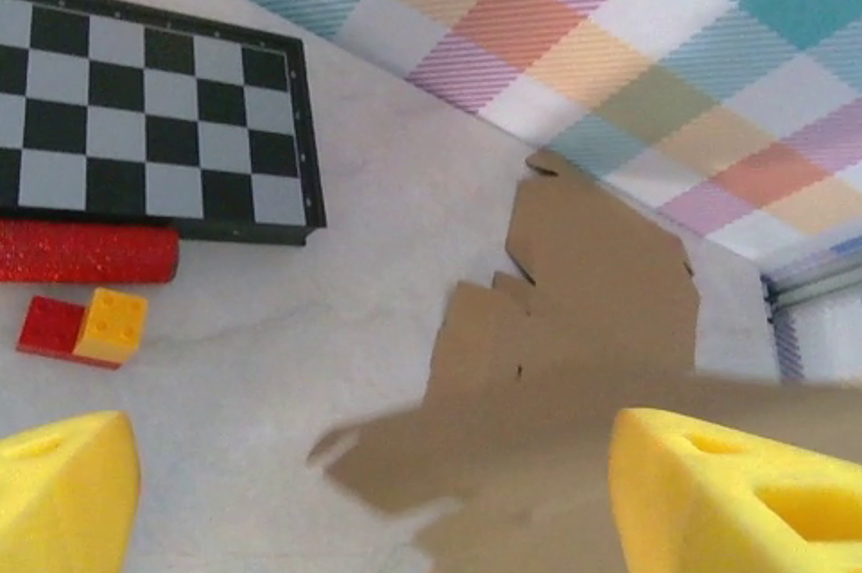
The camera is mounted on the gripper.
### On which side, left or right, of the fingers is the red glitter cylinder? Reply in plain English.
Left, as far as I can tell.

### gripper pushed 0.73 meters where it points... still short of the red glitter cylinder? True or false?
false

